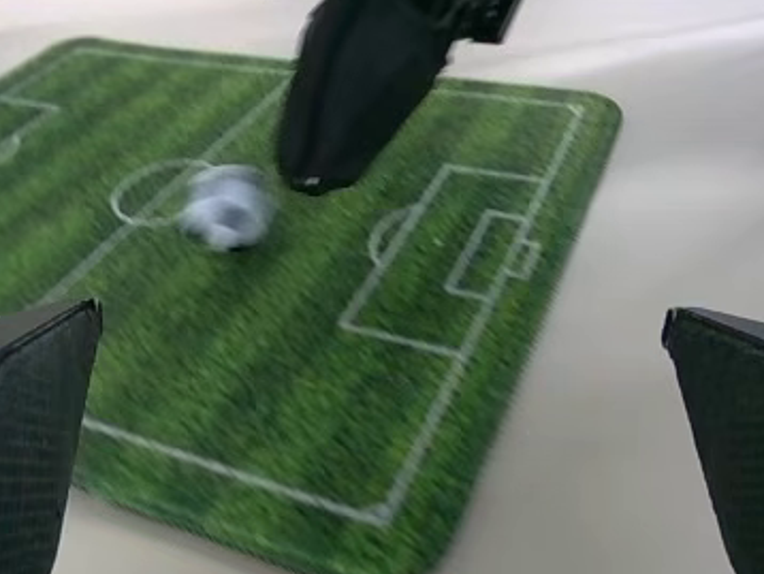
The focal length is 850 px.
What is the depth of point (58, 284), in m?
0.222
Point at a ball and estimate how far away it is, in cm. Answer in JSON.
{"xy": [223, 212], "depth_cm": 22.3}
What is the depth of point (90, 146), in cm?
28.8
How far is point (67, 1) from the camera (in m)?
0.426
